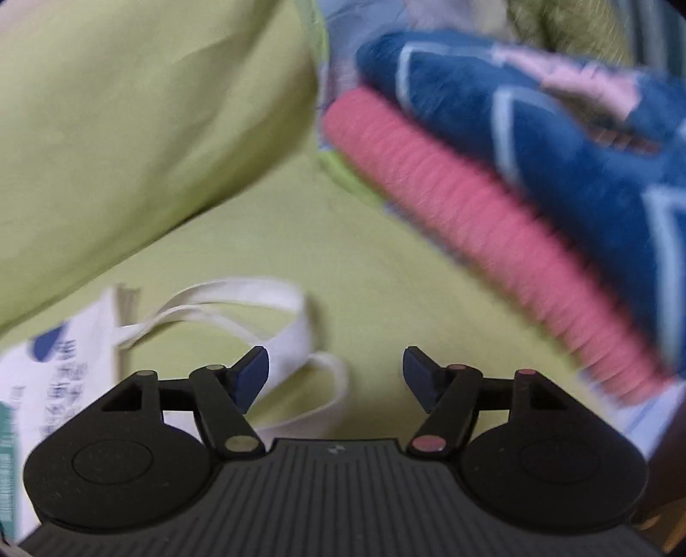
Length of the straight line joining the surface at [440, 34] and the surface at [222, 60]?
Around 10.6 in.
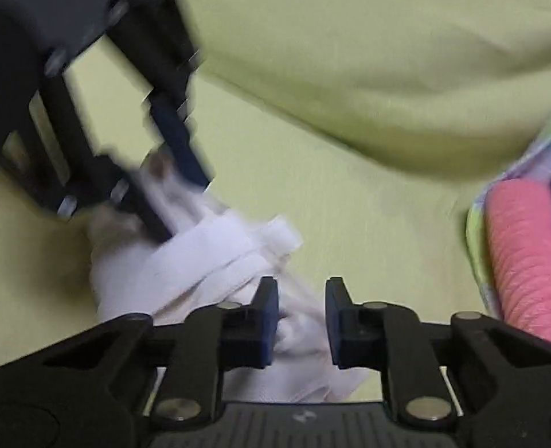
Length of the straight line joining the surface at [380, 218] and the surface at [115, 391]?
Around 16.8 in.
